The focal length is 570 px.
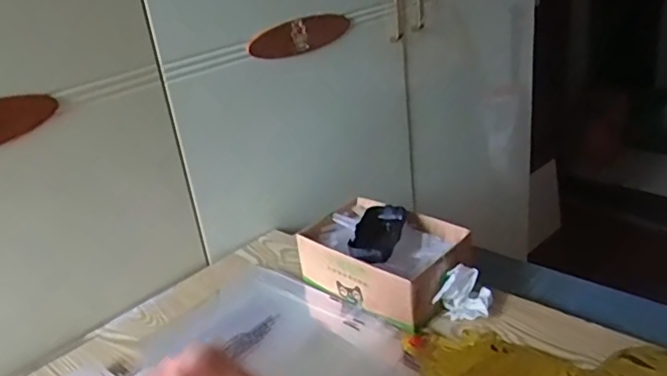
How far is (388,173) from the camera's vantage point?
48.53 inches

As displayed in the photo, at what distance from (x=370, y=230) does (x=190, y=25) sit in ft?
2.301

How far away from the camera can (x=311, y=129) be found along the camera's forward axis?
1.201 m

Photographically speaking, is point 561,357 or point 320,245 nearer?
point 561,357

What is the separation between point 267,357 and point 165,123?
32.2cm

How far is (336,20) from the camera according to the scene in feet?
2.977

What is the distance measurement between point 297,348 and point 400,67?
0.593m

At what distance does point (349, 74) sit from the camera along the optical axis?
1.100m

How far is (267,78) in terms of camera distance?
3.746ft

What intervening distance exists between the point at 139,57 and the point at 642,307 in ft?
2.190

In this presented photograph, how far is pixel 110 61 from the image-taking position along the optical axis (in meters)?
0.699

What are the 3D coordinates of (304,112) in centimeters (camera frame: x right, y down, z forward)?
(-6.0, -15.6, 118.1)

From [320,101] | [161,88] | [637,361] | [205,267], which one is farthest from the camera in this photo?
[320,101]

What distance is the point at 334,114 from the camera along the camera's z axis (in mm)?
1172

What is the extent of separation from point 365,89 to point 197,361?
790mm

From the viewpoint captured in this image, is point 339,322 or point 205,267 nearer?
point 339,322

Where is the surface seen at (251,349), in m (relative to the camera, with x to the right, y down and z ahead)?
(-0.093, 0.183, 0.648)

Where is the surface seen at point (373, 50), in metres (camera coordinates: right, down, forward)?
(0.073, -0.251, 1.044)

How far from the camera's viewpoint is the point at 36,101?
609mm

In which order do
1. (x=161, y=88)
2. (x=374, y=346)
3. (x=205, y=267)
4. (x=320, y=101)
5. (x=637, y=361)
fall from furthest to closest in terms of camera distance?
(x=320, y=101) > (x=205, y=267) > (x=161, y=88) > (x=374, y=346) > (x=637, y=361)

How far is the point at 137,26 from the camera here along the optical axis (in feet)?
2.237

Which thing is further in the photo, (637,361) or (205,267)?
(205,267)

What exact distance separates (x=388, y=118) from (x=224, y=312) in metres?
0.584
